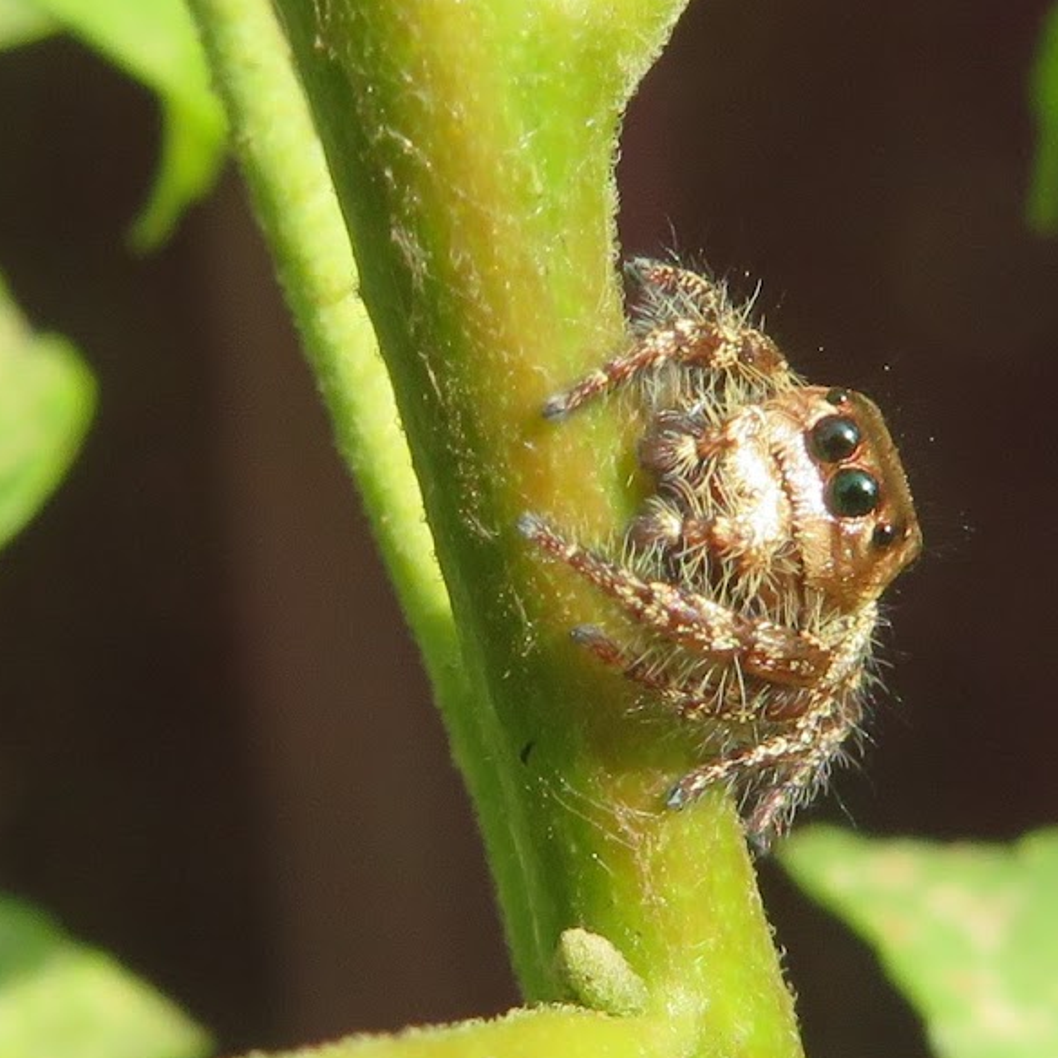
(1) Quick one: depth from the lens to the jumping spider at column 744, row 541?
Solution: The depth of the jumping spider at column 744, row 541 is 2.5 inches.
